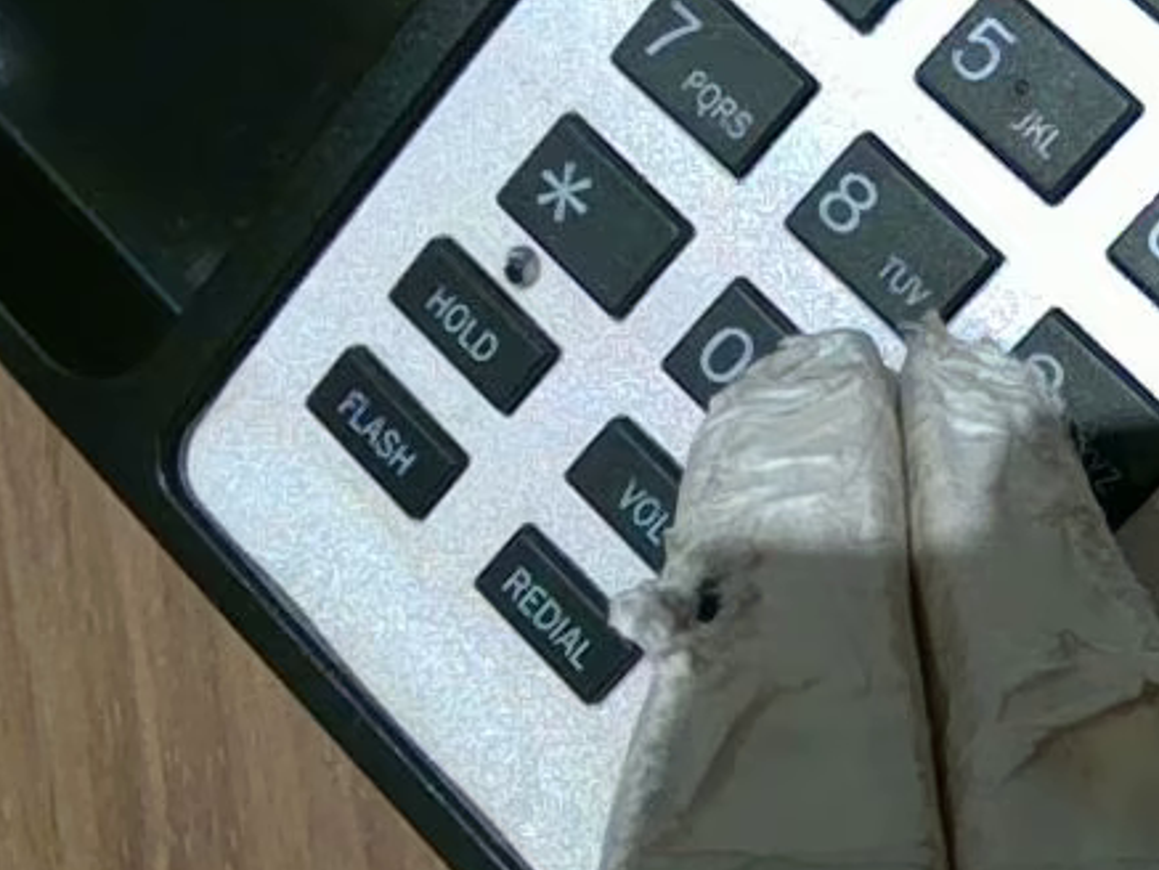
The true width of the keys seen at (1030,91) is 0.01 meters.
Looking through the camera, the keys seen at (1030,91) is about 0.13 meters away.
